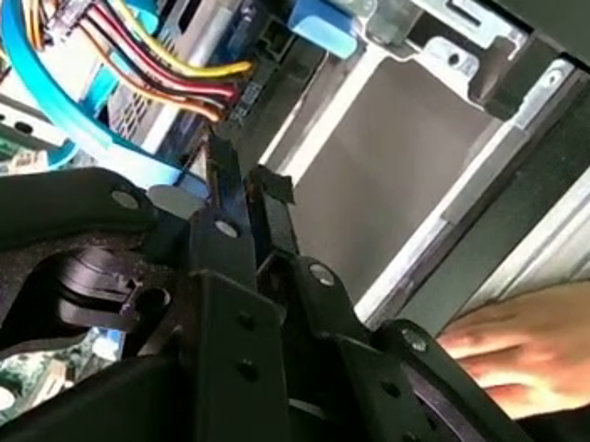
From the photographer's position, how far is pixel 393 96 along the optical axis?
269mm

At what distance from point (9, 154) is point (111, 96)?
9.5 cm

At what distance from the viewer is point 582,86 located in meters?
0.182

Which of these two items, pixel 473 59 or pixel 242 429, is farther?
pixel 473 59

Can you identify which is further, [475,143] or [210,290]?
[475,143]

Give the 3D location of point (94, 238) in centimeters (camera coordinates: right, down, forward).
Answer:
(-3.1, 0.3, 9.8)

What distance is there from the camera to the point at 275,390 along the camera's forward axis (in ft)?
0.268

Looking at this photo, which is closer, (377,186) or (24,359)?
(377,186)

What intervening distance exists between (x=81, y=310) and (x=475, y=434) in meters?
0.065

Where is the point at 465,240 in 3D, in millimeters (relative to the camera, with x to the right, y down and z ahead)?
(48, 6, 197)

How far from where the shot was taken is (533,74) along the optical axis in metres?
0.179

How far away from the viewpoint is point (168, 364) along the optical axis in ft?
0.289

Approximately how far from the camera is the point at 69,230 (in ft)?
0.307

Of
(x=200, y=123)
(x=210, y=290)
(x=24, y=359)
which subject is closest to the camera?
(x=210, y=290)

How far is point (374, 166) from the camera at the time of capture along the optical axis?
265 millimetres

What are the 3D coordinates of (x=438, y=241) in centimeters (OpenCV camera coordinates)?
(4.1, 0.6, 20.1)

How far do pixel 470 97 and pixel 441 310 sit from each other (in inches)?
2.54

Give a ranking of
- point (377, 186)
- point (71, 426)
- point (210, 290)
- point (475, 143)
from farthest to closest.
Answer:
point (377, 186) > point (475, 143) > point (210, 290) > point (71, 426)

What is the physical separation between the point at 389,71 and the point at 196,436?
0.231m

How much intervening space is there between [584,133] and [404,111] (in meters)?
0.080

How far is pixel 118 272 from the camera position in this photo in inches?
4.15

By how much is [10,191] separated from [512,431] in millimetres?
86

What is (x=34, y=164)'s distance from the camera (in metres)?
0.312
